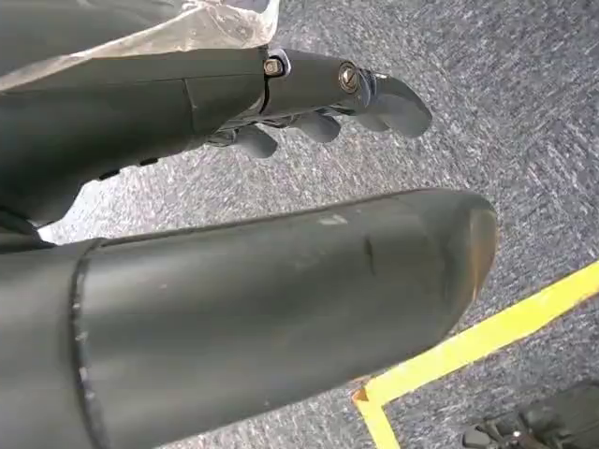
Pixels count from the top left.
[request] Looking at this photo, is pixel x=554, y=340 or pixel x=428, y=76 farther from where the picture was taken?
[reply] Pixel x=428, y=76
[request] Assess if pixel x=388, y=17 is at a larger distance from the camera than pixel x=515, y=397.
[reply] Yes
[request] Determine the additional camera distance of pixel x=430, y=169 over pixel x=517, y=349. A rough figure will do.
[reply] 8 cm
[request] Where along the depth axis is pixel x=522, y=94, counting from the camera? A rough figure will do.
[reply] 52 cm
